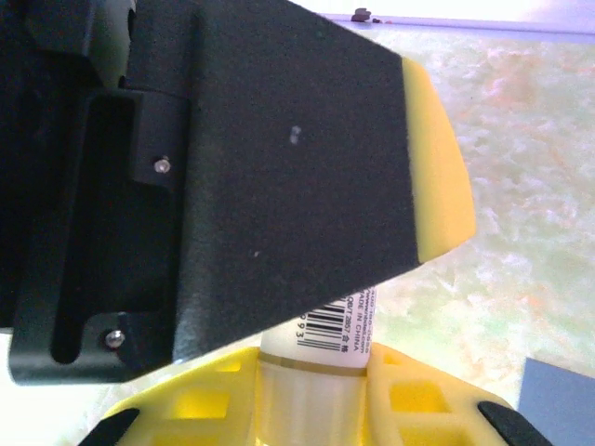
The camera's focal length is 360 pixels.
(1) how far away is pixel [450, 242] from pixel [552, 394]
(Unit: centimeters) Round it. Format: JSON
Solution: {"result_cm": 28}
(2) Give me the range from the camera to pixel [456, 167]. (Unit: centimeters) Round it. Format: JSON
Solution: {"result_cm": 6}
(3) Which has the lower depth value, pixel [345, 412] or pixel [552, 394]? Format: JSON
Solution: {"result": "pixel [345, 412]"}
(4) What's the distance from my viewpoint to pixel [405, 51]? (Unit: centimeters) Round it. Format: JSON
Solution: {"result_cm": 44}
(5) What is the true 3D distance from pixel [456, 167] to pixel [311, 19]? (Unit: centimeters) Round it. Format: JSON
Solution: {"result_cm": 3}
